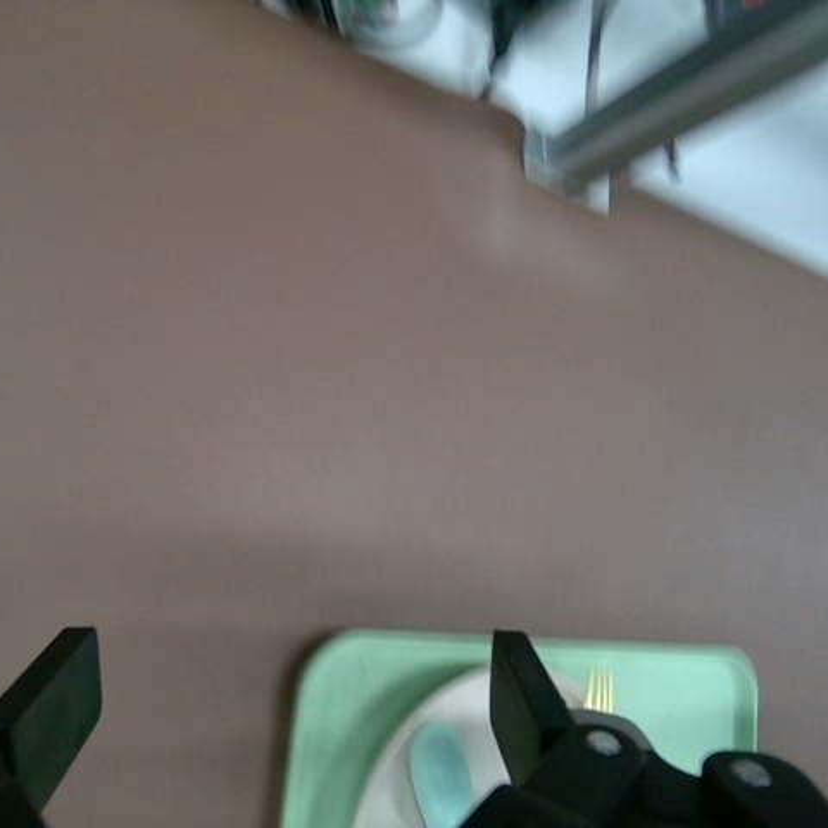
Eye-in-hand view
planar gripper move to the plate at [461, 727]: 0.081 m right / 0.129 m down
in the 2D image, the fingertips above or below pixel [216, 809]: above
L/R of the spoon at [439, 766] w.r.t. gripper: right
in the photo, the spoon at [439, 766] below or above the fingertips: below
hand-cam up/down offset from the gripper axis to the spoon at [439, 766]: 0.143 m down
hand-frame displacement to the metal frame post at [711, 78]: 0.211 m right / 0.228 m up / 0.211 m forward
